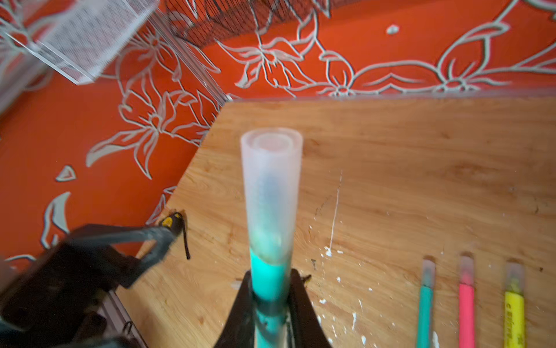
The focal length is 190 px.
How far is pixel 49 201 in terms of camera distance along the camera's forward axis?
1.598ft

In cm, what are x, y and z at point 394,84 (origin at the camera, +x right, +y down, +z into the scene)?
(29.7, -18.9, 46.9)

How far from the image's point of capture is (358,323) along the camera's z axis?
1.004ft

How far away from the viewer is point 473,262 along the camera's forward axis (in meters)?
0.274

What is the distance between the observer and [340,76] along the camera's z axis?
0.513 m

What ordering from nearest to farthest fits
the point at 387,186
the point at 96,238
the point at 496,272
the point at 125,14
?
the point at 96,238, the point at 496,272, the point at 387,186, the point at 125,14

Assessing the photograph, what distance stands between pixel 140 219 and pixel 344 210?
0.659 meters

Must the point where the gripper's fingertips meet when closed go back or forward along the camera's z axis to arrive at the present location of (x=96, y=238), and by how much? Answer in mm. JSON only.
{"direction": "forward", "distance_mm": 62}

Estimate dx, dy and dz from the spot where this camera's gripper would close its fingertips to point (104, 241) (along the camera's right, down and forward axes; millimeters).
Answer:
(-134, 5, 63)

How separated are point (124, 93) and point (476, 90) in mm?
876

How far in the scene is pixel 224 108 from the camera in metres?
0.793

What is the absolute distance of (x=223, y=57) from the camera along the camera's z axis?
25.56 inches

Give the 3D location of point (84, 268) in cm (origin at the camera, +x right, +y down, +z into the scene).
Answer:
(-15.9, 8.0, 16.5)

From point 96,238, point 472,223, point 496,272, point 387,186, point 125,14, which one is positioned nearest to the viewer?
point 96,238

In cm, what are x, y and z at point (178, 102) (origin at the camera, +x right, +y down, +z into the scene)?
(-33.8, -22.6, 70.9)

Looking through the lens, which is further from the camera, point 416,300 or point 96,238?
point 416,300

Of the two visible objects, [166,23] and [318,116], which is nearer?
[318,116]

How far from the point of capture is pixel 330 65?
1.646ft

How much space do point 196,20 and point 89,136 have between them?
42.1 centimetres

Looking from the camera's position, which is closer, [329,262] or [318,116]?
[329,262]

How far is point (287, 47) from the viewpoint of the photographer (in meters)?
0.514

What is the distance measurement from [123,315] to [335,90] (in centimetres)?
83.4

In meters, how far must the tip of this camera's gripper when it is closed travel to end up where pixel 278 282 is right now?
0.027

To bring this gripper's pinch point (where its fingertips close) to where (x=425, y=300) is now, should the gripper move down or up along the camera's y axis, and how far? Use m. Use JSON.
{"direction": "down", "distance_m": 0.125}

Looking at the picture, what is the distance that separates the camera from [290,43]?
50.1 centimetres

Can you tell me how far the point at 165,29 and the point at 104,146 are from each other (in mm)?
389

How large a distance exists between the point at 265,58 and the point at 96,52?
392 millimetres
